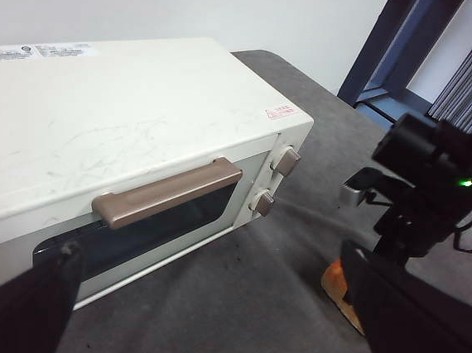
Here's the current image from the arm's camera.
Would it be a mistake to say the white strip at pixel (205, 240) is farther from the camera than the beige bar handle?
no
Would a block dropped immediately to the image-right of the white strip crowd the space between the white strip and the beige bar handle?
no
A tight bounding box around the beige bar handle must grow to also include the white strip. Which side edge has to be pushed outward, the left or right one?
right
A shout from the camera bounces off each object. Which of the white strip or the beige bar handle sends its echo back quicker?
the beige bar handle
